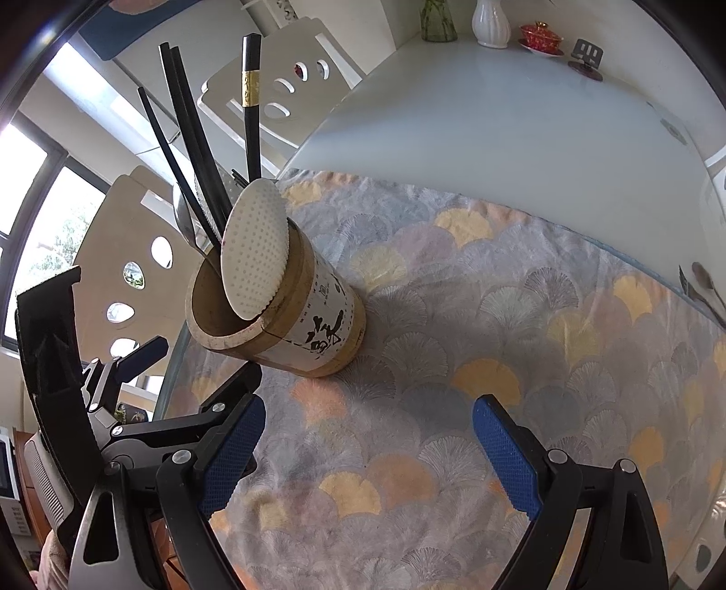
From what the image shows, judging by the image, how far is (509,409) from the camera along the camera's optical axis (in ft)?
0.638

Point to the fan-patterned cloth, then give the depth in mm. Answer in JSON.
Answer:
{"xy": [453, 317], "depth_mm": 228}

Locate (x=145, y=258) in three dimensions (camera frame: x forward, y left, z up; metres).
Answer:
(0.337, 0.347, 0.100)

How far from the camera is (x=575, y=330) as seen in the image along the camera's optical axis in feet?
0.627

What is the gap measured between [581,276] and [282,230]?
0.255 meters

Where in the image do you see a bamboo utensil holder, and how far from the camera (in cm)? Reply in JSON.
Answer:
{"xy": [290, 317], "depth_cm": 14.9}

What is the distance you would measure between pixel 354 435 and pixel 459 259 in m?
0.183

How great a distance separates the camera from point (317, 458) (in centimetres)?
23.1

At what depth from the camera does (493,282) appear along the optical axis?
8.89 inches

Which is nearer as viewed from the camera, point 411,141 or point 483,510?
point 483,510

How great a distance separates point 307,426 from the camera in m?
0.242

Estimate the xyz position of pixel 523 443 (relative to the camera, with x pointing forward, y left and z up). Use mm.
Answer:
(73, -52, -40)

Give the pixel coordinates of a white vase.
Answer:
[490, 22]

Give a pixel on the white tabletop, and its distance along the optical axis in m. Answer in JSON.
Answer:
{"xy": [499, 127], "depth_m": 0.288}

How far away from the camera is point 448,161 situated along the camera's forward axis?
286mm

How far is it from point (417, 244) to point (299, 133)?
40.1 centimetres

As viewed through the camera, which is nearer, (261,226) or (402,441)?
(261,226)

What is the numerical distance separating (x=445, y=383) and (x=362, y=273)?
12.6cm

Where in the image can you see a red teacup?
(539, 36)

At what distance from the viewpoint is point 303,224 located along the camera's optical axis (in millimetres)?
303

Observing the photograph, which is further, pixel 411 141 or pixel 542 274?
pixel 411 141

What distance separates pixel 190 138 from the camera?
0.281 ft
